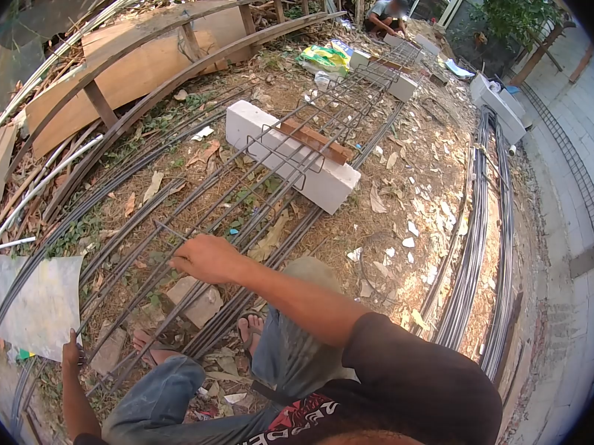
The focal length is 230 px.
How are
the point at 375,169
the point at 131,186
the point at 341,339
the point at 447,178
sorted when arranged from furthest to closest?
1. the point at 447,178
2. the point at 375,169
3. the point at 131,186
4. the point at 341,339

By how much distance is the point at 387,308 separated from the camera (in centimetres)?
87.0

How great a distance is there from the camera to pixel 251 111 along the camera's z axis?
0.819m

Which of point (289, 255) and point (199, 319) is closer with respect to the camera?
point (199, 319)

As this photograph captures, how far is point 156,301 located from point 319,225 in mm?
670

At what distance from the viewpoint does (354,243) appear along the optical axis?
932 millimetres

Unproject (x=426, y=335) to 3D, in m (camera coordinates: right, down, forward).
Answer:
(0.612, 0.531, 0.857)

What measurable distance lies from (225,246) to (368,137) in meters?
1.160

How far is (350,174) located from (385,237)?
37.5 cm

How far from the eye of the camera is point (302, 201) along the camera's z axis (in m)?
0.943

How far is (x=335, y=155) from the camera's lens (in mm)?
757

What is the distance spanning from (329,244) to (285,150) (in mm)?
404

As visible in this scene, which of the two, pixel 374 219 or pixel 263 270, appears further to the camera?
pixel 374 219

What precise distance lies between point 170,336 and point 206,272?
46.4 cm

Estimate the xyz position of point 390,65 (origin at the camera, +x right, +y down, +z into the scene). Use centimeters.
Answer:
(72.3, -117.8, 131.6)

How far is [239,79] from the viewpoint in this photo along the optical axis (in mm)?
1137

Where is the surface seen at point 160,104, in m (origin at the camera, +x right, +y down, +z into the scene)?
(-0.699, -0.611, 0.913)

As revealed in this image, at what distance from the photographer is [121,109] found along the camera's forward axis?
81.1 centimetres

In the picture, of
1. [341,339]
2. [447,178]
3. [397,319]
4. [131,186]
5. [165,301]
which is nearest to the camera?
[341,339]

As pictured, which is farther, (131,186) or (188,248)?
(131,186)

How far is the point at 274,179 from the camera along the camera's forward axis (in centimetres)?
94.9

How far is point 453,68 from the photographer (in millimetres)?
2579

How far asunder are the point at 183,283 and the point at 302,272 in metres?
0.449
